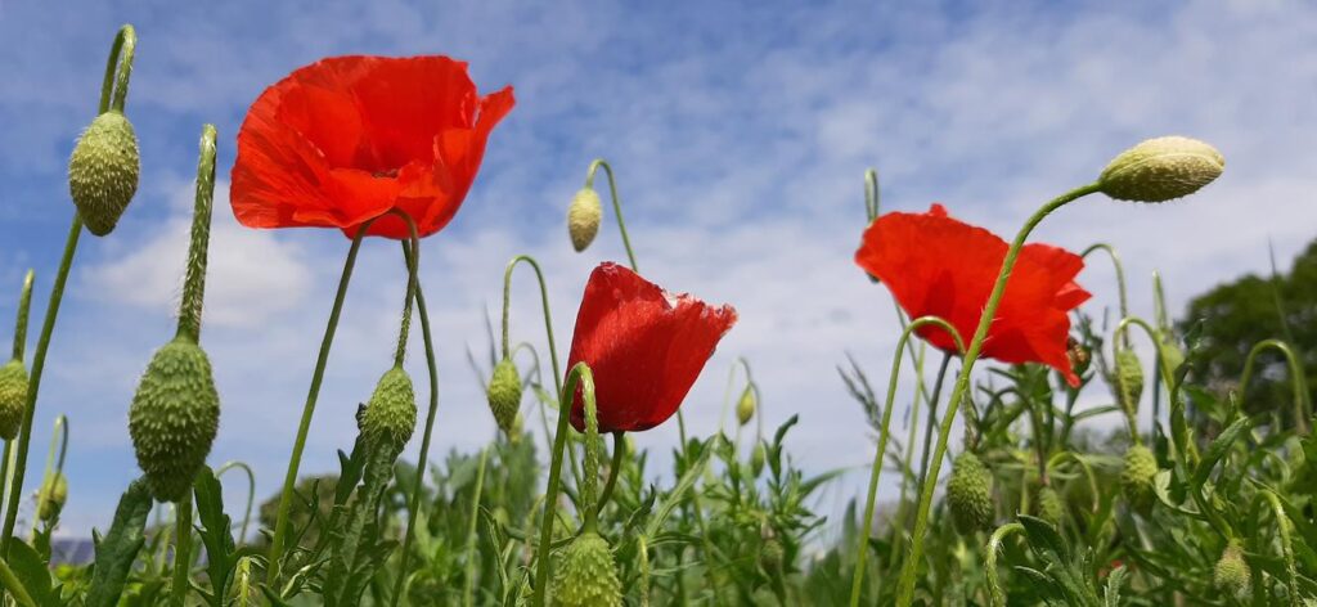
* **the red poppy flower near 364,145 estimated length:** 6.5cm.
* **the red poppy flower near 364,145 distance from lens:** 44.4cm.
